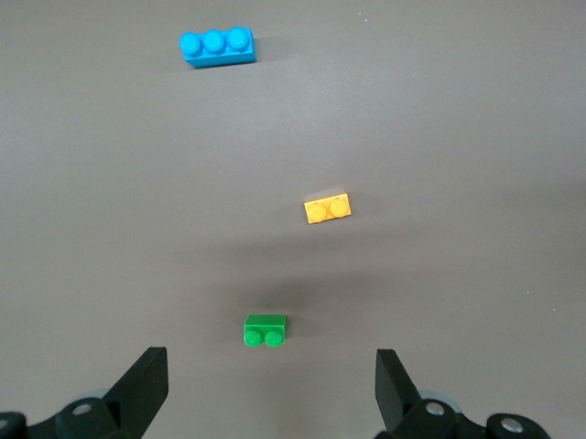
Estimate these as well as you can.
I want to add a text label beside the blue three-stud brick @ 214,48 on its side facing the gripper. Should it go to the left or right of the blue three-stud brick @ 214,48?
right

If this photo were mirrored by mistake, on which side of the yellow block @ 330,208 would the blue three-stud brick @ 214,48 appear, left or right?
right

